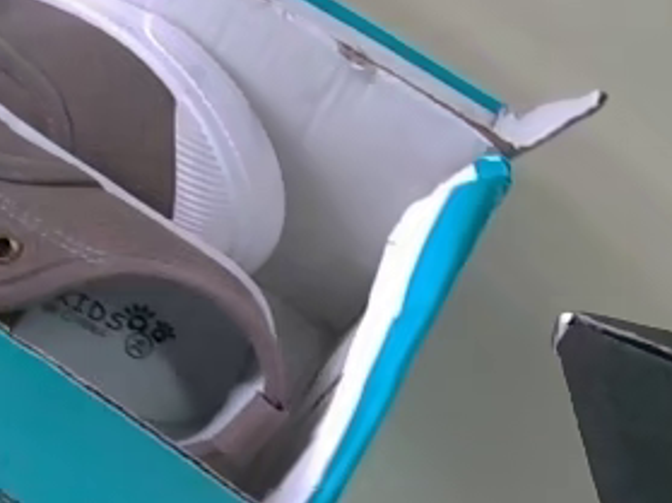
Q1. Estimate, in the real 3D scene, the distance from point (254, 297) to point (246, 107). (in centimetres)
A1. 5.2 cm or so.

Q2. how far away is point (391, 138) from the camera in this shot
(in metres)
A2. Somewhere near 0.226 m.

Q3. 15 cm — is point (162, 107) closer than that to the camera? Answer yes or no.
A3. No.

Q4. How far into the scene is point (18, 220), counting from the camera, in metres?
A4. Estimated at 0.181 m.

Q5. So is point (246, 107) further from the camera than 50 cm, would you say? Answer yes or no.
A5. No.

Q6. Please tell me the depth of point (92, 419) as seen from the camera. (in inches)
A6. About 5.5 in.

